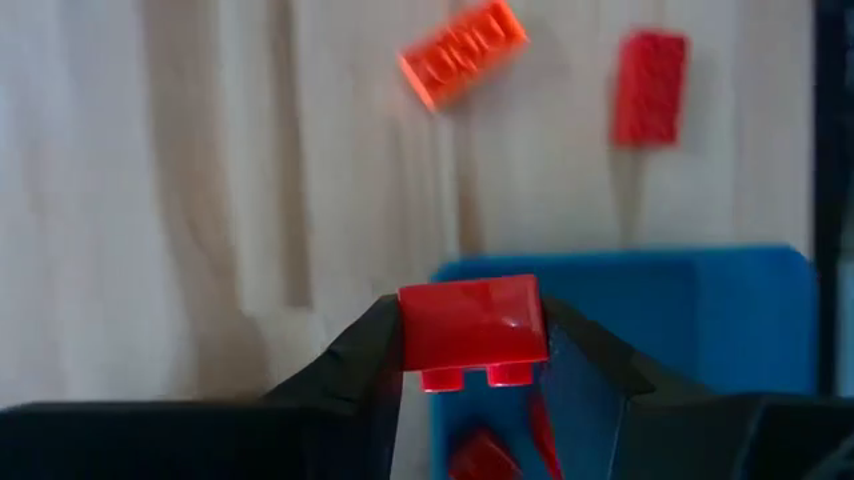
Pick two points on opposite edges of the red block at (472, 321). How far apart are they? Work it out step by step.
Actual span ≈ 1.9 cm
Opposite edges: (469, 280), (476, 368)
Span in the image = sqrt((476 - 469)^2 + (368 - 280)^2) = 88 px
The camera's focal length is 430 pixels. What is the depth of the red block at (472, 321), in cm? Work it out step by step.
Distance = focal length * actual span / span in the image = 430 * 1.9 / 88 = 9.3 cm
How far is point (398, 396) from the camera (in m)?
0.092
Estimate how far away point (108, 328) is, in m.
0.255
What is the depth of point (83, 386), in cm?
25.7
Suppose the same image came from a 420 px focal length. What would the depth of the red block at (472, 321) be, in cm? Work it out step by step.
Distance = focal length * actual span / span in the image = 420 * 1.9 / 88 = 9.1 cm
